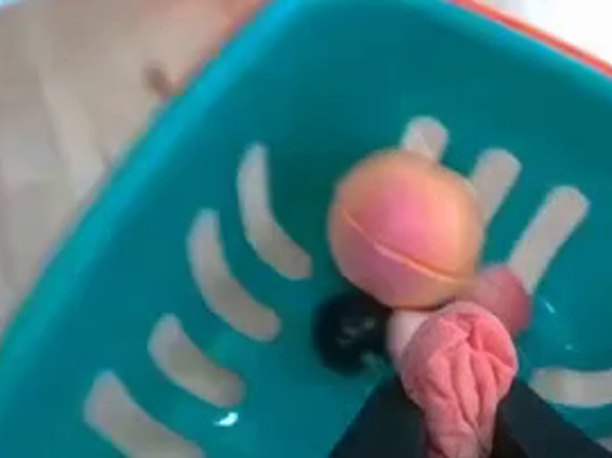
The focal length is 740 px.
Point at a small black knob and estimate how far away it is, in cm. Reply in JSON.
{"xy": [347, 334], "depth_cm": 24.3}
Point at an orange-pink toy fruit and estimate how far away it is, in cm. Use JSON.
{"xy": [404, 221], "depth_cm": 23.2}
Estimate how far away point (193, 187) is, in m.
0.19
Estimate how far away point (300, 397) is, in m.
0.25
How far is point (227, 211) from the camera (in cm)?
22.7
